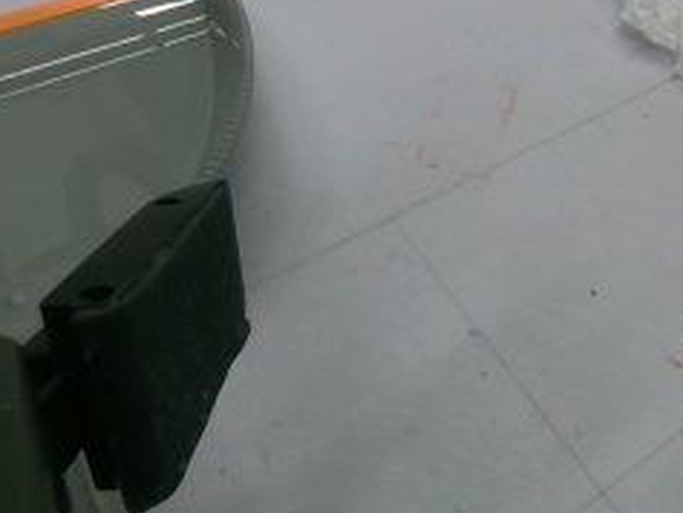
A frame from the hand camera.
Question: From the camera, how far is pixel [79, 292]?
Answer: approximately 7.9 centimeters

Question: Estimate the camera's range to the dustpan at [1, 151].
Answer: approximately 20.6 centimeters

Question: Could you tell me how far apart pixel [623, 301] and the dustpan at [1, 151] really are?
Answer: approximately 18.9 centimeters

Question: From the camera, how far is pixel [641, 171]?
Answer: approximately 18.7 centimeters

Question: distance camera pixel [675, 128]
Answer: approximately 19.5 centimeters

